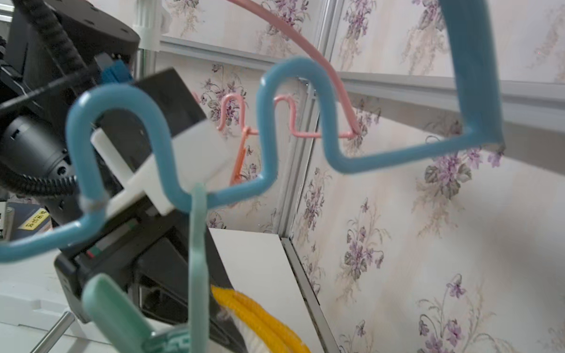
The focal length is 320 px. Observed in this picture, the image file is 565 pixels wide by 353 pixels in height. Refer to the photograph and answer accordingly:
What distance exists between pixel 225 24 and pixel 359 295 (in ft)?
1.971

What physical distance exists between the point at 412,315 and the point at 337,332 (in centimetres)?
17.6

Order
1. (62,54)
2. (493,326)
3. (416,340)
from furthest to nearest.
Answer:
1. (416,340)
2. (493,326)
3. (62,54)

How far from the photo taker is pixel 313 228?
739 mm

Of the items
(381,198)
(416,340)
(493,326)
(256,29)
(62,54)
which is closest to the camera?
(62,54)

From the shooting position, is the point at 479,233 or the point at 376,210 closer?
the point at 479,233

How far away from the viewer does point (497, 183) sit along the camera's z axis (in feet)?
1.187

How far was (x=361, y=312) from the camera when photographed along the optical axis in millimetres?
515

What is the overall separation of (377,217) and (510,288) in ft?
0.712

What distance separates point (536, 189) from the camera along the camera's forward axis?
1.076 feet

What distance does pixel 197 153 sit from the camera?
126 millimetres

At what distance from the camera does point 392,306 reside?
462 millimetres

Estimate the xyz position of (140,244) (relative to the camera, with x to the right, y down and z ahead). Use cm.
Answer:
(-7.8, 3.5, 16.4)

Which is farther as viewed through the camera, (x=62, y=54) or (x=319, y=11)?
(x=319, y=11)

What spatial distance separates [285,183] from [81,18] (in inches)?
27.70

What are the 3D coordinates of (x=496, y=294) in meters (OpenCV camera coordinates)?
(0.211, 0.111, 0.340)

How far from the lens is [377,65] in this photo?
23.14 inches

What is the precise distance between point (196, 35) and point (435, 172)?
1.869ft

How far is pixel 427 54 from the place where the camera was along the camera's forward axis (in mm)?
475

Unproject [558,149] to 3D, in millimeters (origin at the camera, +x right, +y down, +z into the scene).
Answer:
(245, -21, 321)

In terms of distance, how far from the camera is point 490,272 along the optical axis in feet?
1.147

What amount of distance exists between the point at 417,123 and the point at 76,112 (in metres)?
0.474
